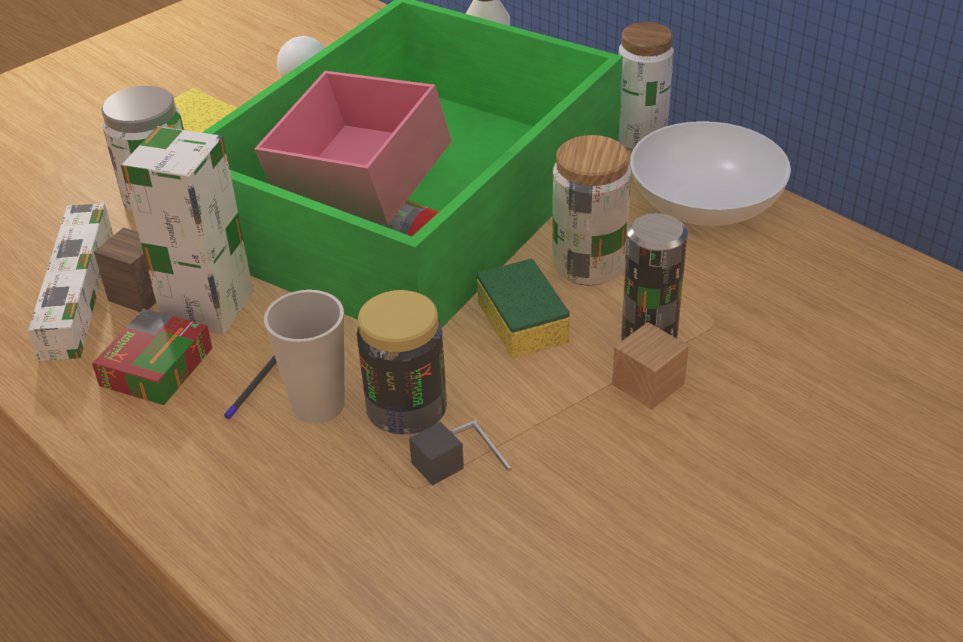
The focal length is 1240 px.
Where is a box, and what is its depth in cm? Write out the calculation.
Pixel: (189, 226)
Edge pixels: (167, 127), (205, 324)
Size in the image = √((205 − 167)² + (324 − 127)²) = 201 px
Physical size ≈ 19.2 cm
Depth = focal length × physical size ÷ size in the image = 1240 × 19.2 ÷ 201 = 118.4 cm
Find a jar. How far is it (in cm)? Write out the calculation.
Pixel: (402, 361)
Edge pixels: (396, 290), (406, 434)
Size in the image = √((406 − 396)² + (434 − 290)²) = 144 px
Physical size ≈ 12.8 cm
Depth = focal length × physical size ÷ size in the image = 1240 × 12.8 ÷ 144 = 110.2 cm
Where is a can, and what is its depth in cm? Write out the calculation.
Pixel: (654, 274)
Edge pixels: (652, 323), (658, 213)
Size in the image = √((658 − 652)² + (323 − 213)²) = 110 px
Physical size ≈ 10.2 cm
Depth = focal length × physical size ÷ size in the image = 1240 × 10.2 ÷ 110 = 115.0 cm
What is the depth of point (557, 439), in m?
1.091
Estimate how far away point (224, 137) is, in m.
1.282
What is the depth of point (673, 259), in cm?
109.0
